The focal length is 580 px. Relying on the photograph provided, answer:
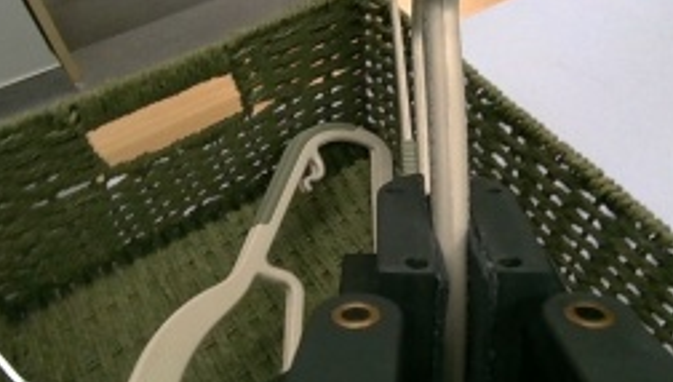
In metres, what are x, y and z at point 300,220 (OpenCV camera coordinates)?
(-0.022, 0.019, 0.372)

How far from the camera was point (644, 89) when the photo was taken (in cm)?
43.7

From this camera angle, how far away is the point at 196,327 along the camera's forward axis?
0.822ft

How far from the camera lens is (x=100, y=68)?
4.931ft

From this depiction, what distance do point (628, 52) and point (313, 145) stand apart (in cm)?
29.6

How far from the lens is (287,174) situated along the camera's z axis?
0.331 meters

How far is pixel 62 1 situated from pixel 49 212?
1.628 metres

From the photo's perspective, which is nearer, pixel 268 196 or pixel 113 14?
pixel 268 196

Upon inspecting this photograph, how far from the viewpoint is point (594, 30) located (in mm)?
488

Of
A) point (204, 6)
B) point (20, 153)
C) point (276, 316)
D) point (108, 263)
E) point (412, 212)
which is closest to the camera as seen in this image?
point (412, 212)

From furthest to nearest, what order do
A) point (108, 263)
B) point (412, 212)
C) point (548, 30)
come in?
point (548, 30)
point (108, 263)
point (412, 212)

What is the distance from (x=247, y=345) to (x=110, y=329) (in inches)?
3.10

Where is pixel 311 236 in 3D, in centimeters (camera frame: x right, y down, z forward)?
(-1.5, 2.8, 36.3)

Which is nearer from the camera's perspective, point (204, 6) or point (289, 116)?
point (289, 116)

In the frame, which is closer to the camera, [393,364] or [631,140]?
[393,364]

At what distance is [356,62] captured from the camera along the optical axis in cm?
36.9

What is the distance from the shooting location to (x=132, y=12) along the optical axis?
5.446 ft

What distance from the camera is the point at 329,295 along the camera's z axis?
1.095ft

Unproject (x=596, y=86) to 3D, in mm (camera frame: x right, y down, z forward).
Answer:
(206, -82, 442)

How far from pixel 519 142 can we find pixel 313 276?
14.6 cm

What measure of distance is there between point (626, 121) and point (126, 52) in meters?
1.388

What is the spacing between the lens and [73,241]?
0.338 meters

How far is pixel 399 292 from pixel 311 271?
27.0cm
